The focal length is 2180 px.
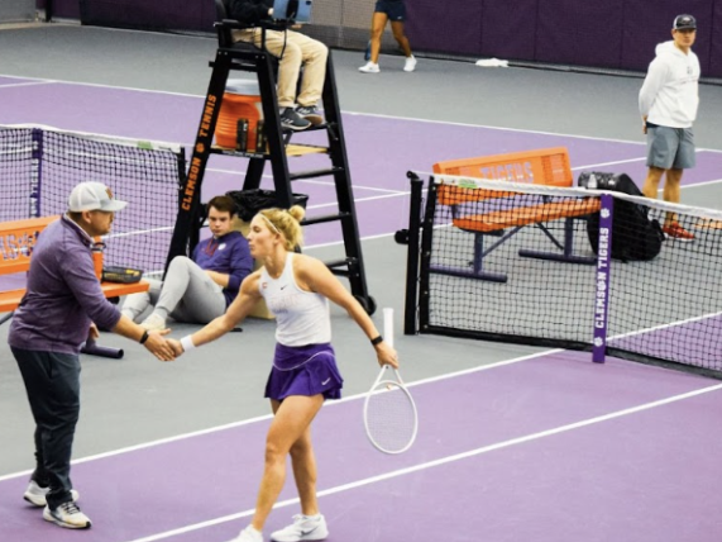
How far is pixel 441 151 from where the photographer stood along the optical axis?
25700mm

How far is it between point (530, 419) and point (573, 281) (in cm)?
492

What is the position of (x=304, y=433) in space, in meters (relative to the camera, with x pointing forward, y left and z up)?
(10.91, 0.28, -0.81)

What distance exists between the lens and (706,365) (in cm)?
1569

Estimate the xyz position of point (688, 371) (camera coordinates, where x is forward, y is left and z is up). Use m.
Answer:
(15.40, -2.27, -0.70)

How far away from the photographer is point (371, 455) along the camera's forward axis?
12884mm

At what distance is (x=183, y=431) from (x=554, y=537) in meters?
2.76

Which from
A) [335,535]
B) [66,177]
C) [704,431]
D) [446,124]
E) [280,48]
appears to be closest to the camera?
[335,535]

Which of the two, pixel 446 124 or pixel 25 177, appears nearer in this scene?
pixel 25 177

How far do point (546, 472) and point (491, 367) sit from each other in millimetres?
2717

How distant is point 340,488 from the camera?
39.9 feet

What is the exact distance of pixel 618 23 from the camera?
3556 cm

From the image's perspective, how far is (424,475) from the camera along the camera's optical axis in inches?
492

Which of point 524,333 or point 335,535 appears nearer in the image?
point 335,535

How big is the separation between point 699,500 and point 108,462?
3.33 metres

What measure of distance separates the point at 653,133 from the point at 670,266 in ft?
5.06

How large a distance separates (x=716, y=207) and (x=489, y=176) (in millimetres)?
3562

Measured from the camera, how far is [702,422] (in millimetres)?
13970

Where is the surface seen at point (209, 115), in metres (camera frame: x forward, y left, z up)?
(16.12, 1.12, 1.15)

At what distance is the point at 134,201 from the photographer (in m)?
21.4

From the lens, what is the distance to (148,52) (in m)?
36.3

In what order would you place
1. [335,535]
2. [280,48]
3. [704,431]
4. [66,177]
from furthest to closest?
[66,177] → [280,48] → [704,431] → [335,535]

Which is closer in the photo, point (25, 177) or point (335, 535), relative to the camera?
point (335, 535)
